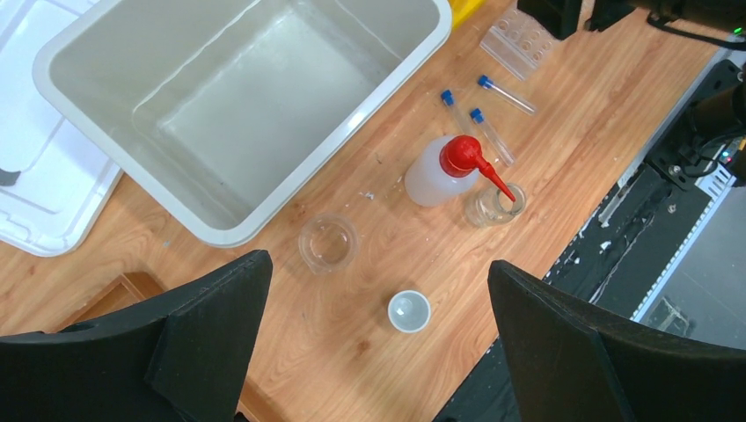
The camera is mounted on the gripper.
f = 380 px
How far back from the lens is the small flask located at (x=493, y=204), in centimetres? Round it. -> 42 centimetres.
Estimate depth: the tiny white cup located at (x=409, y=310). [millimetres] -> 415 millimetres.
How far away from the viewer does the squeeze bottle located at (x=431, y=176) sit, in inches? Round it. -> 14 inches.
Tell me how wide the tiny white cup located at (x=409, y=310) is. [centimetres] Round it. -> 5 centimetres.
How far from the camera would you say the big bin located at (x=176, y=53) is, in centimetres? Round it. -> 38 centimetres.
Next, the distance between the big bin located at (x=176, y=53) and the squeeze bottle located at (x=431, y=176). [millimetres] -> 285 millimetres.
